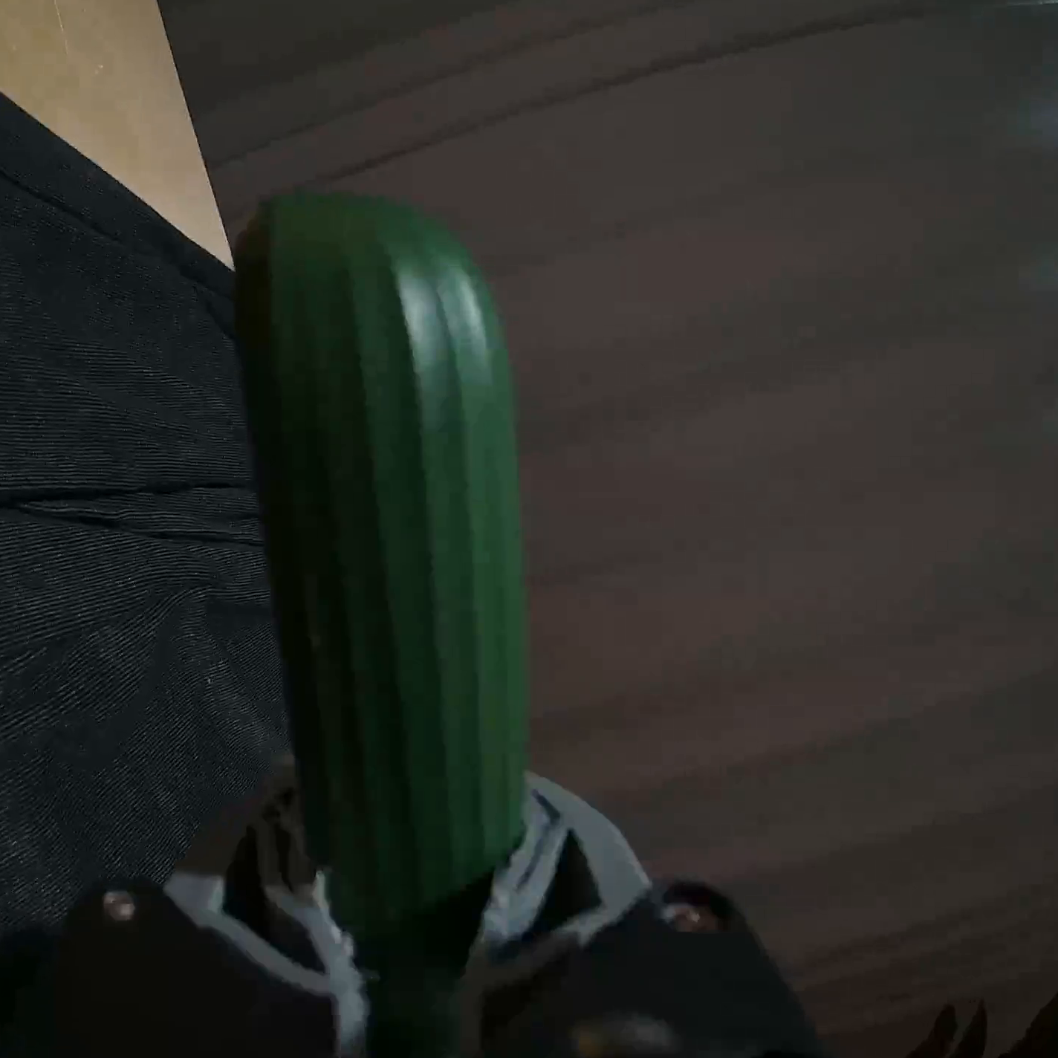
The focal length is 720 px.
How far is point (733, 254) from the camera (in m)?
1.002
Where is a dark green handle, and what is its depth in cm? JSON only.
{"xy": [380, 402], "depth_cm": 7.1}
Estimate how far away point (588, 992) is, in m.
0.068
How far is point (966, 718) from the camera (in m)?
1.024
